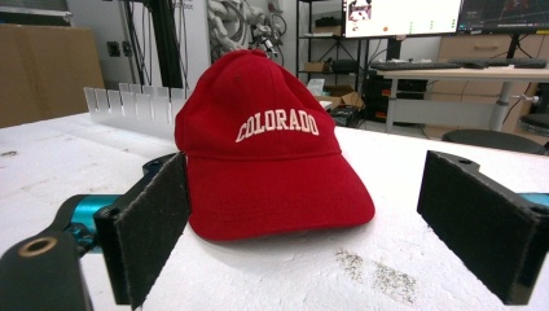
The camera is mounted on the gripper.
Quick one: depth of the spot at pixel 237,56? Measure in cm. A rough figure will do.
about 32 cm
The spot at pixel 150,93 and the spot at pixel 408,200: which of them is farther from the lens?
the spot at pixel 150,93
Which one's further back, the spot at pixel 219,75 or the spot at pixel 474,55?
the spot at pixel 474,55
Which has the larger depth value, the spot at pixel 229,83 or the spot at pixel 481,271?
the spot at pixel 229,83
